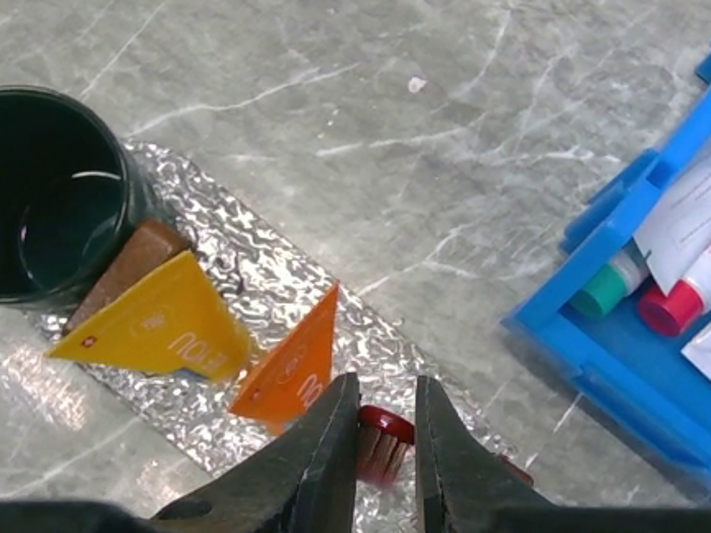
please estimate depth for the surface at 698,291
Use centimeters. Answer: 31.2 centimeters
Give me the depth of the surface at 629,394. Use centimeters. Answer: 28.1 centimeters
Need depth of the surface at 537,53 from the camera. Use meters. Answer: 0.374 meters
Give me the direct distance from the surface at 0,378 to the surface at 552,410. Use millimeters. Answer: 286 millimeters
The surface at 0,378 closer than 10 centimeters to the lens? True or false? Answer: false
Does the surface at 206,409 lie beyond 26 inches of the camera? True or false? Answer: false
